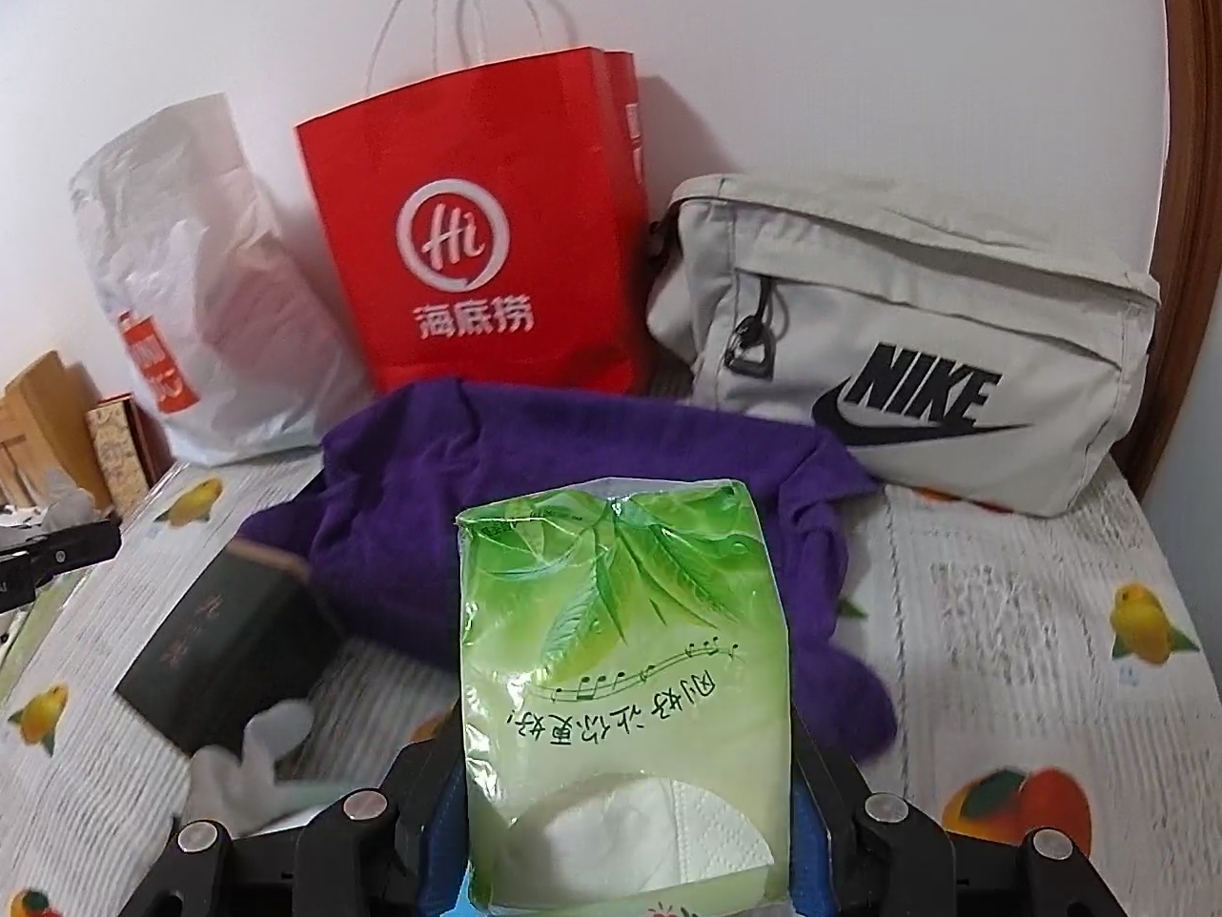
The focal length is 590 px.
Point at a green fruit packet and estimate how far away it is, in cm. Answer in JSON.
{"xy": [621, 616], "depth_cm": 9.7}
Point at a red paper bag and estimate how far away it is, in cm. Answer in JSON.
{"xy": [478, 198], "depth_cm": 33.1}
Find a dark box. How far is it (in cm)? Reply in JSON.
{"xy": [245, 641], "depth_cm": 23.8}
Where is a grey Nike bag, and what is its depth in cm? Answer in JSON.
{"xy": [971, 349], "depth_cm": 28.9}
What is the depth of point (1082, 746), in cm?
21.4
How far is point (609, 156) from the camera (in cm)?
31.5
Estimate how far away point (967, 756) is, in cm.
22.5
